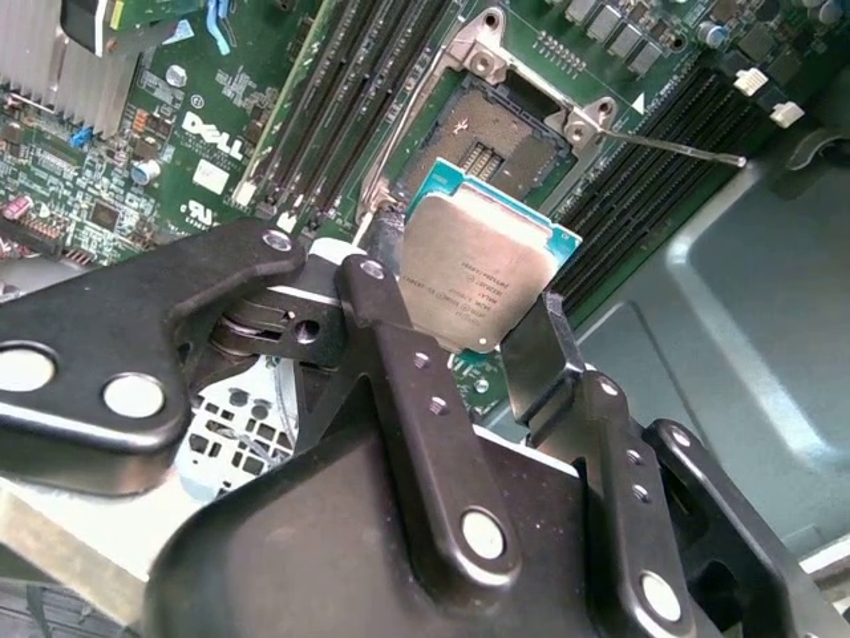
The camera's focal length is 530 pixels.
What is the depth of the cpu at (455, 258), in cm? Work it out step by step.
True size ~ 4.2 cm
Edge pixels: (404, 228), (532, 303)
Apparent size = sqrt((532 - 404)**2 + (303 - 228)**2) = 148 px
Distance = focal length * true size / apparent size = 530 * 4.2 / 148 = 15.0 cm
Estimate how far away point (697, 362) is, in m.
0.192
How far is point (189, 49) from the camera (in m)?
0.201
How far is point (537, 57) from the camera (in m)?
0.197
